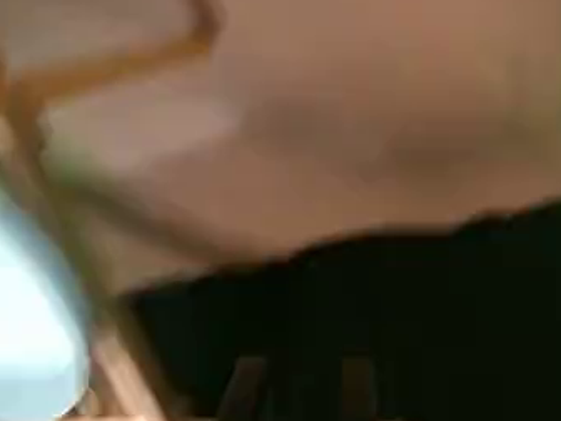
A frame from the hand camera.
<question>Is the surface at [129, 171] more distant from the camera than 430 millimeters? Return JSON.</question>
<answer>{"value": true}</answer>
<question>For my depth test, please say which of the surface at [54, 254] and the surface at [389, 30] is the farther object. Return JSON.</question>
<answer>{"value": "surface at [389, 30]"}</answer>
<question>From where this photo was taken, how far away is the surface at [551, 129] (millimeters)? Return JSON.</question>
<answer>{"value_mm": 574}</answer>
